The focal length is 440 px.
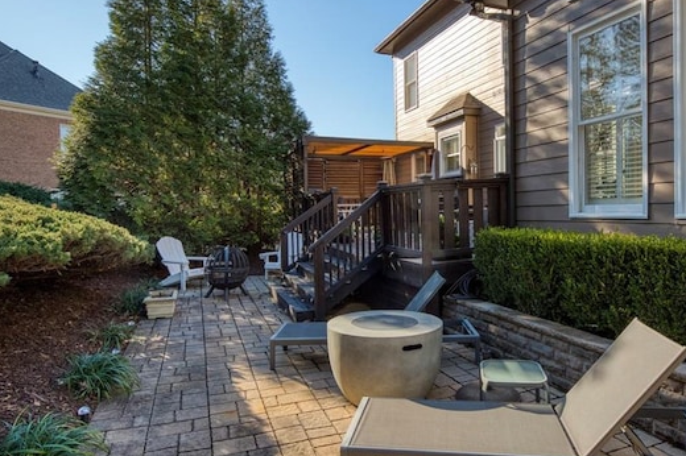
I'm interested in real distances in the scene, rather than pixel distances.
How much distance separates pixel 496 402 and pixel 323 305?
3.21 meters

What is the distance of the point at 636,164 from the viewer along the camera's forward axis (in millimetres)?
3727

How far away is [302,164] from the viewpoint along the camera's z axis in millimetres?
10065

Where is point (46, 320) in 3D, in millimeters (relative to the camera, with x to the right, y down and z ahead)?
(-3217, 1015, 4993)

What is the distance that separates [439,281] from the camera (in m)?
4.31

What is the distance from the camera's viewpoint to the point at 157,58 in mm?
10399

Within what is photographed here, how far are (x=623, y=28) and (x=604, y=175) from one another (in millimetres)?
1344

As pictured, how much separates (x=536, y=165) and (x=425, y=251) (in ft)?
5.22

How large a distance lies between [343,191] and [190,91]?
453 cm

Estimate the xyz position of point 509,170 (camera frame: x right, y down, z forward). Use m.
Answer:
(2.05, -0.70, 5.21)

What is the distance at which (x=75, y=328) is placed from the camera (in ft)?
16.7

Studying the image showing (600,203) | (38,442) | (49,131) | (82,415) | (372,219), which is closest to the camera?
(38,442)

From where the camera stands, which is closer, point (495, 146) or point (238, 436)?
point (238, 436)

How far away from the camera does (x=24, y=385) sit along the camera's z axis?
3457 mm

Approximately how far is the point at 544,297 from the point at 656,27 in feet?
8.02

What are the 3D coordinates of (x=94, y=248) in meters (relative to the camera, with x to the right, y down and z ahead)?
(-3.04, 0.25, 5.58)

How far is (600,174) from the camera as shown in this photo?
13.5ft

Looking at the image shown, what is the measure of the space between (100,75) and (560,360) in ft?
35.8

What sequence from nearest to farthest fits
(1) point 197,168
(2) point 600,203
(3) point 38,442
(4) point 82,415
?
1. (3) point 38,442
2. (4) point 82,415
3. (2) point 600,203
4. (1) point 197,168

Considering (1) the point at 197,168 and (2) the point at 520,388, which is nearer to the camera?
(2) the point at 520,388

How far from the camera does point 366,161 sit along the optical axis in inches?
472

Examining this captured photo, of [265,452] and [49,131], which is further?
[49,131]

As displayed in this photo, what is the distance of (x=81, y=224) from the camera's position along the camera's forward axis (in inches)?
206
